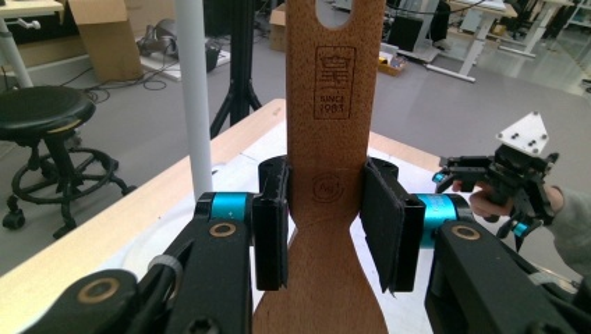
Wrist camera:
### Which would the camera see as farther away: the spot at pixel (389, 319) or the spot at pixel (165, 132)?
spot at pixel (165, 132)

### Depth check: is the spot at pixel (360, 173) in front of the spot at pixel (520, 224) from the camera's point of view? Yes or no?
Yes

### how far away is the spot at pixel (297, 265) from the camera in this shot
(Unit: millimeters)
92

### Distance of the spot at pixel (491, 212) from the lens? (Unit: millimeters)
460

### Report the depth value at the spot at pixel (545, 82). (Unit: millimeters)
3498

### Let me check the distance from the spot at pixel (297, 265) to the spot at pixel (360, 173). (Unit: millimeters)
34

